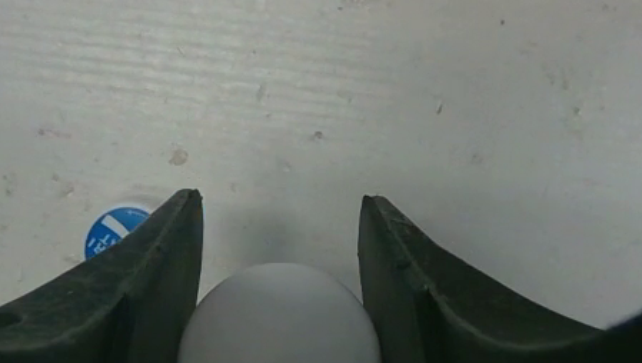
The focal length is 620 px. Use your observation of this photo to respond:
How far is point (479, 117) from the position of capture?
192 millimetres

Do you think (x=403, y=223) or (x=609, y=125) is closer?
(x=403, y=223)

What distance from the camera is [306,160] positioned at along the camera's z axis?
192 mm

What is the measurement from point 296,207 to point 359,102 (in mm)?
38

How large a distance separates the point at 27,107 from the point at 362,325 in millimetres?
133

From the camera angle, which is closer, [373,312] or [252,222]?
[373,312]

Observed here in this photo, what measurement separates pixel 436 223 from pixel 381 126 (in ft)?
0.112

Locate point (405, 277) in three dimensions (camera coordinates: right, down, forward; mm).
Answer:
(13, 15, 101)

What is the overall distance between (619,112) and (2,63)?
0.194 m

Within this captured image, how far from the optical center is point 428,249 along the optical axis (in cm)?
11.1

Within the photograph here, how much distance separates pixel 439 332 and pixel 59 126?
0.152m

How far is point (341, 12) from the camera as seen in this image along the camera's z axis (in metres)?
0.191

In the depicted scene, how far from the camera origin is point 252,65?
0.191 metres

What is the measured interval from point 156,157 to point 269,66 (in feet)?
0.148

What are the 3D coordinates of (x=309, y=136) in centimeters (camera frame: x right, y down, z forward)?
(-0.4, -1.4, 19.2)

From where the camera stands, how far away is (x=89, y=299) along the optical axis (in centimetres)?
8.4

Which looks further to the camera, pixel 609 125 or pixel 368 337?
pixel 609 125

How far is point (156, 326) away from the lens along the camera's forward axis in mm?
104

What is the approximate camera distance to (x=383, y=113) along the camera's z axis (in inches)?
7.55

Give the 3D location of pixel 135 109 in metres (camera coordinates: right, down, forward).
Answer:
(-0.058, -0.023, 0.191)

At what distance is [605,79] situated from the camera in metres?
0.192
